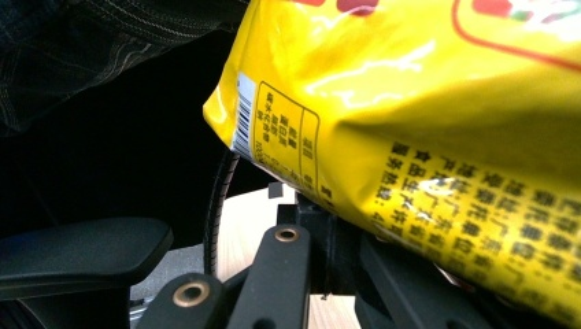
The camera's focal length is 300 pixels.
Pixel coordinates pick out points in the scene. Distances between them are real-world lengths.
Based on this photo, what's the distance between pixel x=287, y=41 and pixel x=267, y=33? No need to be exact.

around 2 cm

Give me the depth of pixel x=287, y=41. No need to be exact.

around 6 cm

Determine the distance from pixel x=267, y=34 to pixel x=237, y=203. No need to be exact.

around 35 cm

Estimate the camera's range to pixel x=237, y=203. No need to be exact.

around 42 cm

Would pixel x=288, y=39 be more than 10 cm from the camera in this shot? Yes or no?

no

